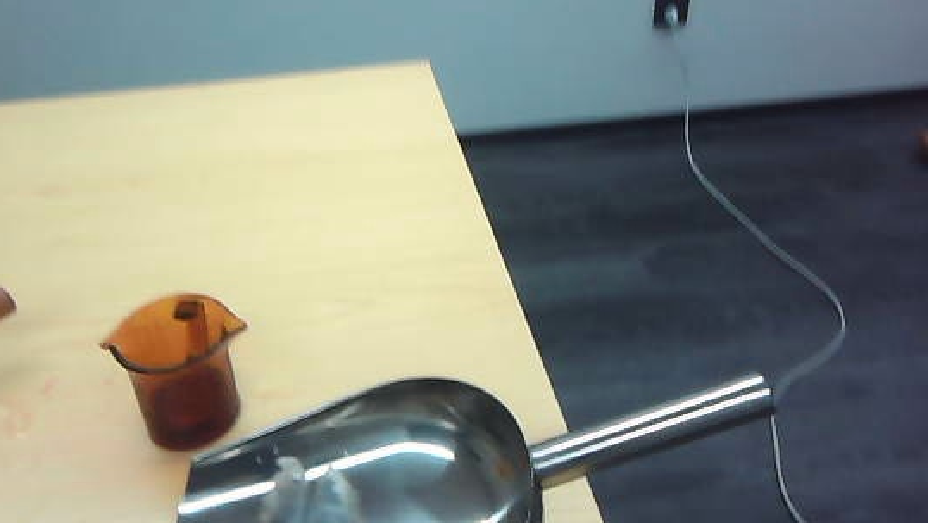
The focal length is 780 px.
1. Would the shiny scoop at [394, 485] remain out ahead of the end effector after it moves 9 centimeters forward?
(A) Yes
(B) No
(A)
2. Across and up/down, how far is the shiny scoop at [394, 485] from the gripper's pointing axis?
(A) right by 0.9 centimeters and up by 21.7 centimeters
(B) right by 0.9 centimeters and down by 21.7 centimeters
(B)
